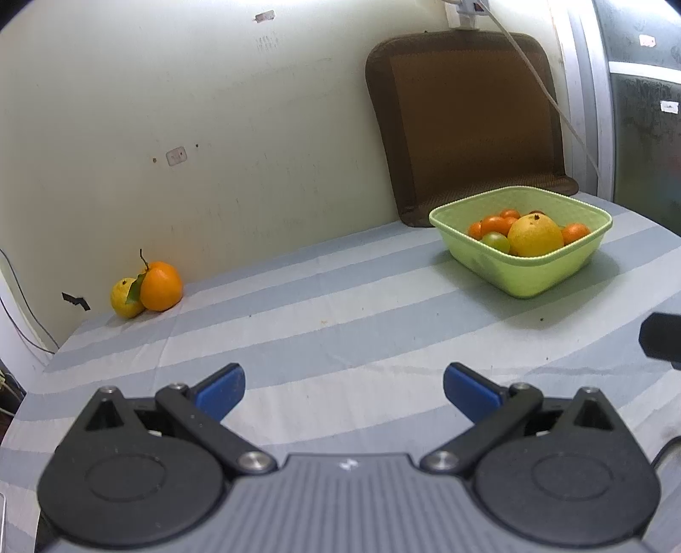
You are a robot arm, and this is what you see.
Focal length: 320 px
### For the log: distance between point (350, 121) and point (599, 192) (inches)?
Just about 20.8 inches.

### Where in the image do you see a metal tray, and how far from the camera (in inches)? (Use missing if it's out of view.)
missing

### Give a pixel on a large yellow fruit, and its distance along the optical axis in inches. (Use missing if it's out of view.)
(535, 236), 10.5 inches

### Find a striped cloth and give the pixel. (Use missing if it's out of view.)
(341, 332)

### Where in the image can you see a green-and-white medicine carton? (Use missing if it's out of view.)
missing

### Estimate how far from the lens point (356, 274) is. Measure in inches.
15.7 inches.

